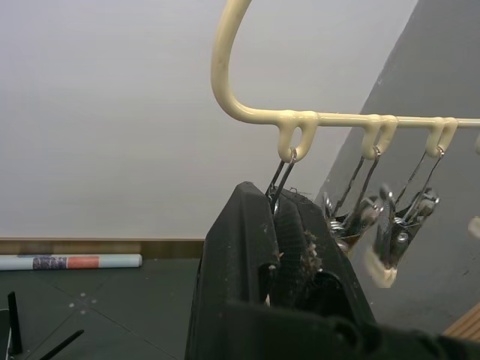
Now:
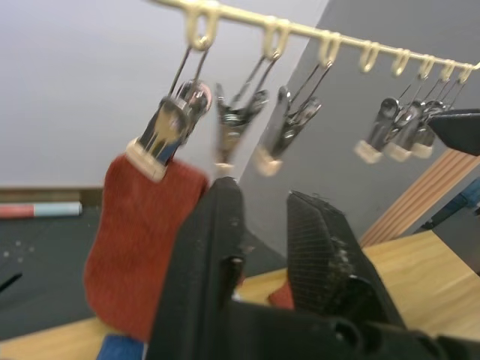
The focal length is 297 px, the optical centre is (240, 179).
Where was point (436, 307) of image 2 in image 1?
out of view
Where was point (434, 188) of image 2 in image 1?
out of view
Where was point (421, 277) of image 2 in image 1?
out of view
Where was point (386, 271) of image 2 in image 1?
out of view
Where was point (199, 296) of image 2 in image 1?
on the gripper
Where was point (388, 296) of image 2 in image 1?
on the gripper
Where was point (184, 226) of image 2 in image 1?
on the gripper
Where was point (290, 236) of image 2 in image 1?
on the gripper
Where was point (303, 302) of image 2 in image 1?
on the gripper
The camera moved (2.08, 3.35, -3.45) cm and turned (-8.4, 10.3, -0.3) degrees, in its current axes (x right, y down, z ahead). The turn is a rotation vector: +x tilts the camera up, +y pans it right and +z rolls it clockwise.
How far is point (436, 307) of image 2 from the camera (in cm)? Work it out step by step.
In image 1: out of view, so can't triangulate
Depth ≈ 35.2 cm
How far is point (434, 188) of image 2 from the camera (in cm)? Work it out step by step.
In image 1: out of view, so can't triangulate
Depth ≈ 50.6 cm
